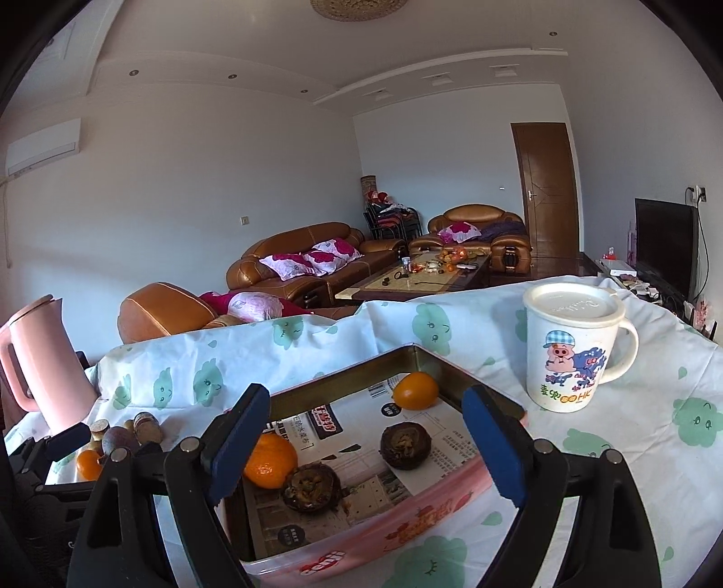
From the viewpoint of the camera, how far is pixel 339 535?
99 mm

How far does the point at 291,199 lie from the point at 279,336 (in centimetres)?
329.9

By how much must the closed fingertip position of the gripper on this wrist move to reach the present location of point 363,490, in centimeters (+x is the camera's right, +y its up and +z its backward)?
(-0.2, -9.1, -4.0)

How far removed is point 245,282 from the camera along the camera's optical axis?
238.5cm

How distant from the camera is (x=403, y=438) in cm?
18.2

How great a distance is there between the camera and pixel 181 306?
3.599 ft

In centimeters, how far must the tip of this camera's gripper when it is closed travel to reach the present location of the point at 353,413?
13.7

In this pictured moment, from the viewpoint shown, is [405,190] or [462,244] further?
[405,190]

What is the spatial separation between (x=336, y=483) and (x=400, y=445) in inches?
2.06

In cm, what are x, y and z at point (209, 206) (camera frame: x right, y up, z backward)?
(-153.0, 103.4, -229.3)

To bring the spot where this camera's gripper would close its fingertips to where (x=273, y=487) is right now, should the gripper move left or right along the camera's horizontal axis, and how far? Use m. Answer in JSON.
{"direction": "left", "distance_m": 0.067}

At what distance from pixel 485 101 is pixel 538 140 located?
0.991 meters

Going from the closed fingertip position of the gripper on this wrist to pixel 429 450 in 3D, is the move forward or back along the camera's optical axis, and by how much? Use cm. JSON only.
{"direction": "forward", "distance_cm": 5.5}

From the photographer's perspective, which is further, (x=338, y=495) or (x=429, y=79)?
(x=429, y=79)

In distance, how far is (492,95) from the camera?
114.27 inches

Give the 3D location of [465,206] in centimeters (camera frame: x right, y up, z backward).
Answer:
(144.4, 150.2, -360.1)

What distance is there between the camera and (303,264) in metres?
2.496

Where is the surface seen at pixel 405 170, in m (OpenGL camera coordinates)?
(0.658, 2.287, -4.052)

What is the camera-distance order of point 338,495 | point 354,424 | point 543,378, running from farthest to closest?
point 354,424
point 543,378
point 338,495

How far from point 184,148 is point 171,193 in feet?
1.655

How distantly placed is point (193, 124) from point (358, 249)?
2.554 m

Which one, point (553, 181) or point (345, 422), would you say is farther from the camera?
point (553, 181)

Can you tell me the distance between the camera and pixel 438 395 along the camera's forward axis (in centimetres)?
25.5

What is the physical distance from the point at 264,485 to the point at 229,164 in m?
3.118

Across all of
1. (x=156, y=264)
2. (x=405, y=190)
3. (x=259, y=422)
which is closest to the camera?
(x=259, y=422)

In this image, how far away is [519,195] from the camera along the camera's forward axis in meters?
3.383

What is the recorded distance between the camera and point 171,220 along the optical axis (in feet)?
6.456
